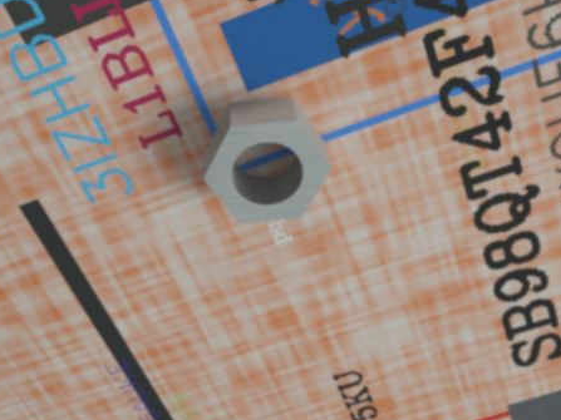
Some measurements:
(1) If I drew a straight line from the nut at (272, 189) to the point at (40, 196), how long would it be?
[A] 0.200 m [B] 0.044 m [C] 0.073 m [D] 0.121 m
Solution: [C] 0.073 m
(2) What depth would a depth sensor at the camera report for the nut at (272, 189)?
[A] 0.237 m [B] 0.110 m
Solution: [A] 0.237 m
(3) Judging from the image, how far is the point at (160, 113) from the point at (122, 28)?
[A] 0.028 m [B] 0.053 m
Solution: [A] 0.028 m
